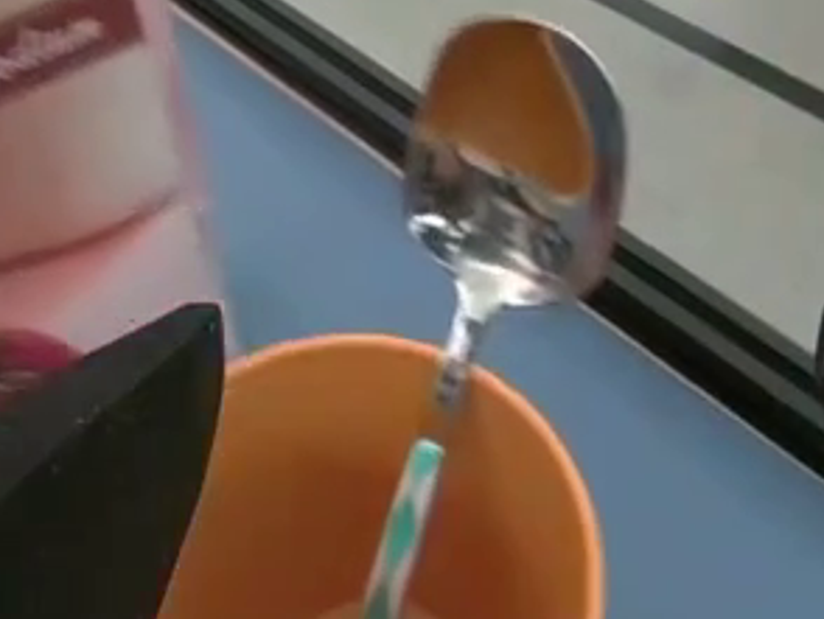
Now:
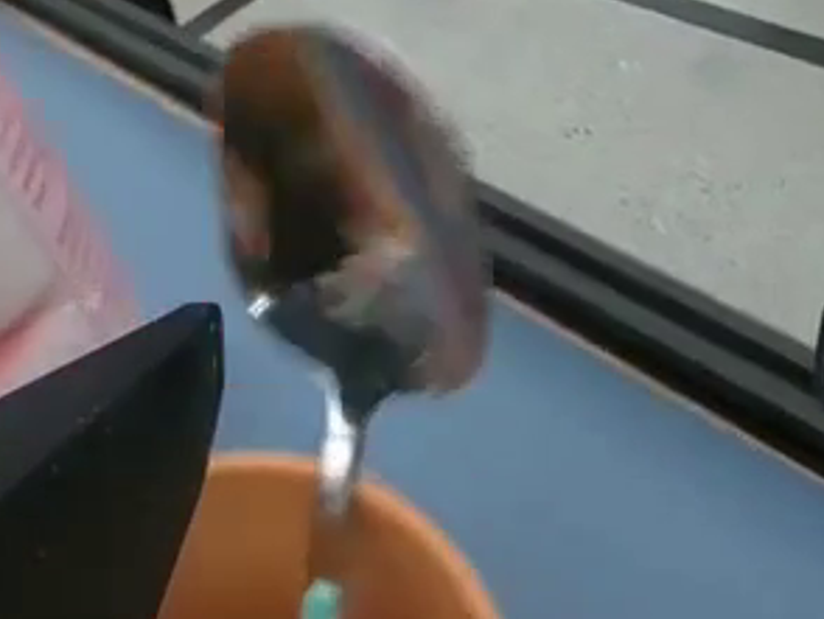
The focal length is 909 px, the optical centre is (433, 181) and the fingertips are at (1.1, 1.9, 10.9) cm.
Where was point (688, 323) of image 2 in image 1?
[695, 309]
